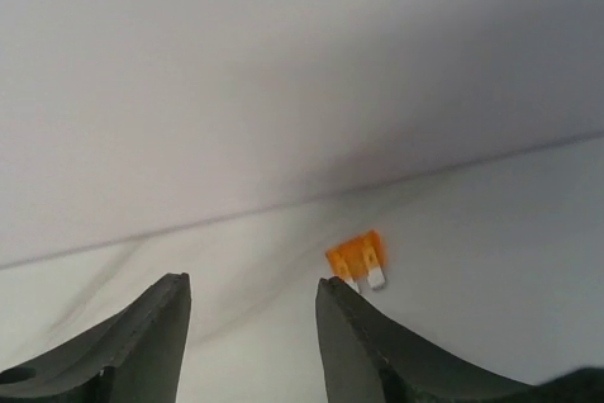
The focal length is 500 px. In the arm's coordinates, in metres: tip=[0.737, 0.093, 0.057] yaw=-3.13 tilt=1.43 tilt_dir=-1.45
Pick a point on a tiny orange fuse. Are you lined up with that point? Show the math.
Tiny orange fuse: pixel (355, 260)
Where the gripper would land if lowered straight down: (305, 318)
Offset right in the image ≈ 0.021 m
Offset up in the image ≈ 0.016 m
Image right, in the arm's axes = (cos(yaw), sin(yaw)) = (cos(-3.13), sin(-3.13)) = (-1.000, -0.012)
Image up, in the arm's axes = (-sin(yaw), cos(yaw)) = (0.012, -1.000)
Move = offset right * image right + offset up * image up = 0.021 * (-1.000, -0.012) + 0.016 * (0.012, -1.000) = (-0.021, -0.016) m
Goal = tip + move = (0.737, 0.093) + (-0.021, -0.016) = (0.716, 0.077) m
Length of the move = sqrt((-0.021)^2 + (-0.016)^2) = 0.026 m
Lined up (within 0.02 m)? 0.026 >= 0.02, so no
